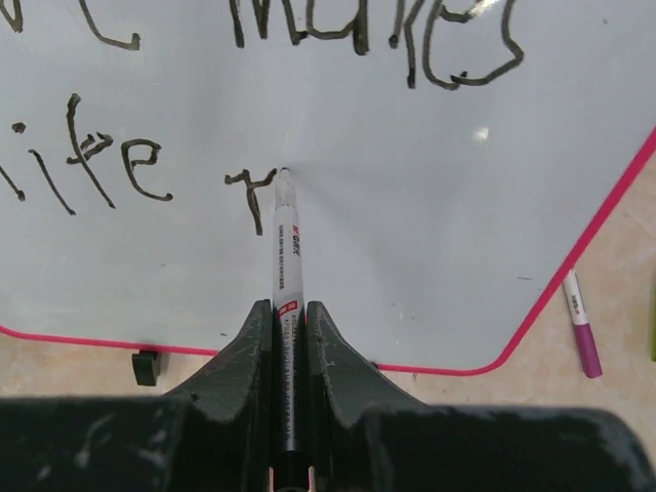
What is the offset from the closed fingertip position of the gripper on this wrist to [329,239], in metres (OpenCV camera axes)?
(0.012, -0.025, 0.082)

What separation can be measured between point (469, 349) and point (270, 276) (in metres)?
0.14

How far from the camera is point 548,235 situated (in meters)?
0.23

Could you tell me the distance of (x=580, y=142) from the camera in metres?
0.19

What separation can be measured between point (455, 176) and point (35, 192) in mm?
202

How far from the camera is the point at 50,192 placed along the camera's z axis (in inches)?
8.29

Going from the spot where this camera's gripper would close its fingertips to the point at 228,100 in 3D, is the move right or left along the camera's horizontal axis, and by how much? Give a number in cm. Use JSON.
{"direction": "left", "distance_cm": 3.0}

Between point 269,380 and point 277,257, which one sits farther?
point 277,257

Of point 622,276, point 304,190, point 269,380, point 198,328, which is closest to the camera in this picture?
point 269,380

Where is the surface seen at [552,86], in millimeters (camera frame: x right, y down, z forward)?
(86, -61, 173)

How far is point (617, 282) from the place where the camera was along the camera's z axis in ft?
1.18

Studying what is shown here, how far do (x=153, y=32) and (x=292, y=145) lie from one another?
0.07 metres

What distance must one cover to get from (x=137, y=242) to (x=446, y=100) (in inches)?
6.64

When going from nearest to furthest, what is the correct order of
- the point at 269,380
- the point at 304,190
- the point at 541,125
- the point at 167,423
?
1. the point at 167,423
2. the point at 269,380
3. the point at 541,125
4. the point at 304,190

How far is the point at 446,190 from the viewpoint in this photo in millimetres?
208

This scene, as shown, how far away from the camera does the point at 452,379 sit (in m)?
0.34

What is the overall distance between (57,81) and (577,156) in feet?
0.72

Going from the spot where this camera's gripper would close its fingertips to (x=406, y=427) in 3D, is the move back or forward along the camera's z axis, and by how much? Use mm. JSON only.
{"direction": "back", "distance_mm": 116}

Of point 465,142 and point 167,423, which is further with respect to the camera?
point 465,142

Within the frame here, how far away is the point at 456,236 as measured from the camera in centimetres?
22.7

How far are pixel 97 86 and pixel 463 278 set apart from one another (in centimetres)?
20.2

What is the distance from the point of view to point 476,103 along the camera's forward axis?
0.18 metres

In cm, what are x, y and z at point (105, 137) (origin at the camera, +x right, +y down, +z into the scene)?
(-9.8, -4.8, 19.0)

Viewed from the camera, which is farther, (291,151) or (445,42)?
(291,151)

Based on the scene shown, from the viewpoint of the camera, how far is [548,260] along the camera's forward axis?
238mm

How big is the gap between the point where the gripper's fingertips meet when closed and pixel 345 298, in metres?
0.12

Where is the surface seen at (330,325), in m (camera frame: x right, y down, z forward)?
(0.001, 0.021, 0.117)
